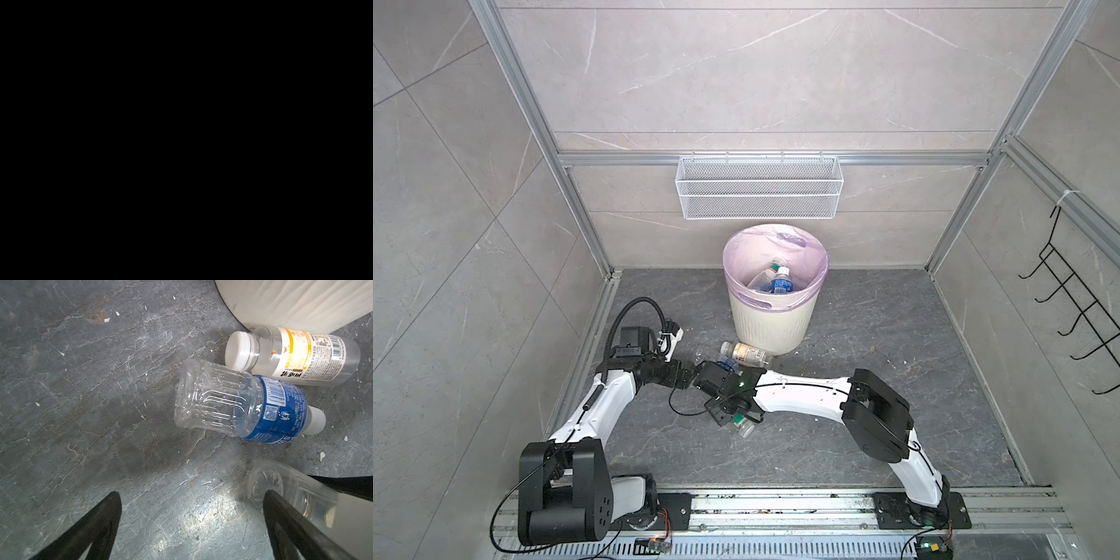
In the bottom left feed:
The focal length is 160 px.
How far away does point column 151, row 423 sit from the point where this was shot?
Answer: 177mm
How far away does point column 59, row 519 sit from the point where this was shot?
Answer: 156mm
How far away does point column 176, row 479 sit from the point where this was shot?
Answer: 176mm
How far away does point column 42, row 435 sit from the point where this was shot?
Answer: 159mm
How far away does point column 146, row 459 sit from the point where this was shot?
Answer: 173mm
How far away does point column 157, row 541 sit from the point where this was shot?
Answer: 168mm
